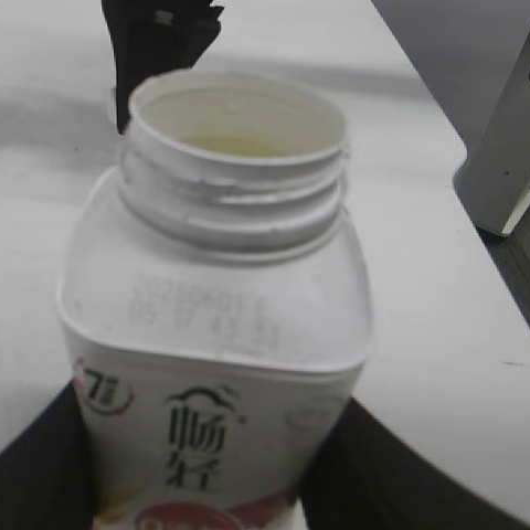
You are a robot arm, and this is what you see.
Give the distance from the end effector fingertips to the bottle at pixel (231, 419). Answer in a sentence.
The fingertips are 1.5 inches from the bottle at pixel (231, 419).
